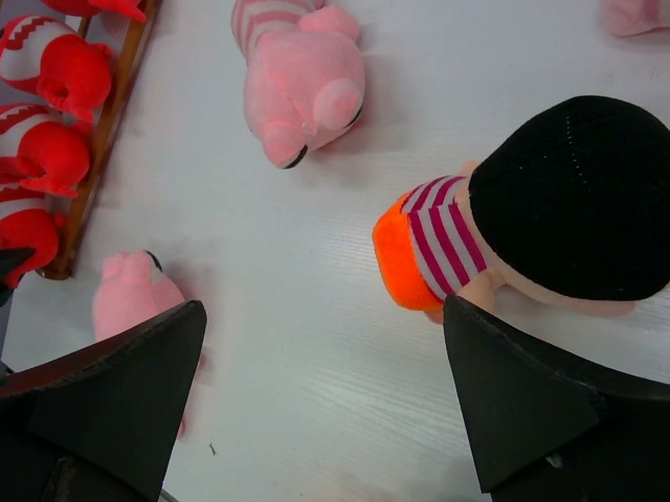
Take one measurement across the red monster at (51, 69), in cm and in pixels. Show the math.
Actual size: about 10.0 cm
Edges: (39, 94), (71, 29)
Size in the image = sqrt((71 - 39)^2 + (94 - 29)^2) = 72 px
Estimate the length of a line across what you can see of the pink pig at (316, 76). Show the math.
Actual size: about 9.3 cm
Edges: (245, 86), (363, 71)
Size in the image = sqrt((363 - 245)^2 + (86 - 71)^2) = 119 px
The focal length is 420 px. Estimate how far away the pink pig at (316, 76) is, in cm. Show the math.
Depth = focal length * actual size / size in the image = 420 * 9.3 / 119 = 32.8 cm
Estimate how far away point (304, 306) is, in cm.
37.2
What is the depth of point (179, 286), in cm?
47.3
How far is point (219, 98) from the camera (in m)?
0.473
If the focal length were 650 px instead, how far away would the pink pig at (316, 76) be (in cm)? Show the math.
Depth = focal length * actual size / size in the image = 650 * 9.3 / 119 = 50.8 cm
